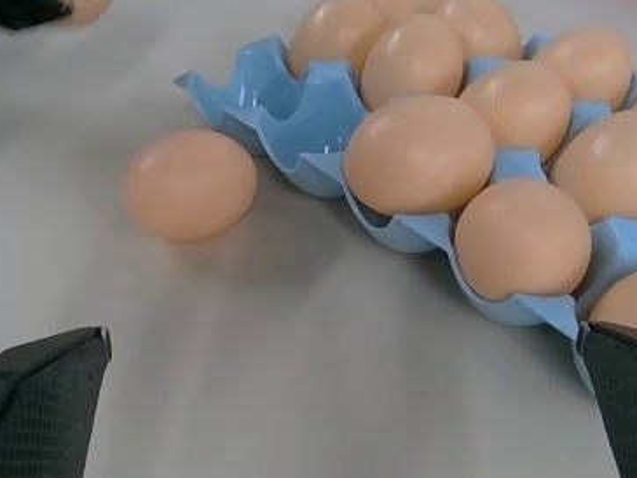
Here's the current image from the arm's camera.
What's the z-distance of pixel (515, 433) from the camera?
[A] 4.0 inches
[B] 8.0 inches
[B]

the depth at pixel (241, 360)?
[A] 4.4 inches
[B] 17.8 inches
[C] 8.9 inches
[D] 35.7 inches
[C]

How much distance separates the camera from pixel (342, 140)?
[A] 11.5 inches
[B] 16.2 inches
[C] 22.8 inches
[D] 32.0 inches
[A]

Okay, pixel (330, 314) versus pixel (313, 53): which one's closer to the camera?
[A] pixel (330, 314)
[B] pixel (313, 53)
[A]

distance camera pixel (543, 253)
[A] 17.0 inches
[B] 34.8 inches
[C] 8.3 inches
[C]

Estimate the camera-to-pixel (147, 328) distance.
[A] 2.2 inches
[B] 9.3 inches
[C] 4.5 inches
[B]

